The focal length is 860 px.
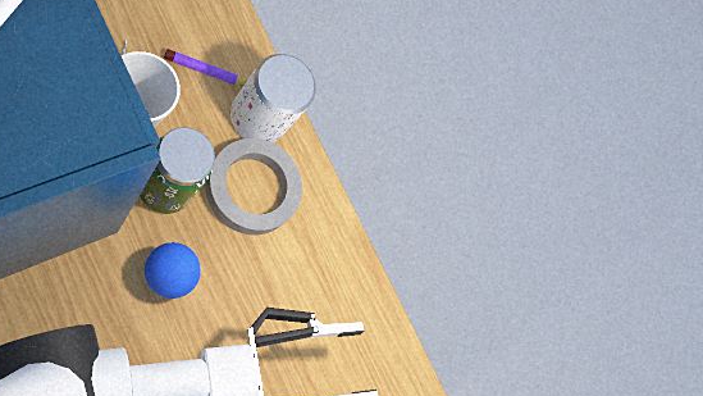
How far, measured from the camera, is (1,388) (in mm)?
631

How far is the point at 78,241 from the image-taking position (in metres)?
0.89

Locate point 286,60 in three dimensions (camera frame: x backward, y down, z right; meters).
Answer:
(-0.973, -0.155, -0.074)

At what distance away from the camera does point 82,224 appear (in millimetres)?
823

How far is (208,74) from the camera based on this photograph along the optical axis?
1.05m

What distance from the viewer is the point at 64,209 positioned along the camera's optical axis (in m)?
0.73

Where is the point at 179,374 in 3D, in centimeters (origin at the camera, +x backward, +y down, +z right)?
(-82.9, 17.3, -16.8)

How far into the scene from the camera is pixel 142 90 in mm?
978

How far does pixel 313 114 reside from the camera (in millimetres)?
1921

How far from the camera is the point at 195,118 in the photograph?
102.9 centimetres

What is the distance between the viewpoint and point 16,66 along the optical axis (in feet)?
2.27

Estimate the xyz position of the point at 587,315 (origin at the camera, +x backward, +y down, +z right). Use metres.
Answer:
(-2.054, 0.275, 0.546)
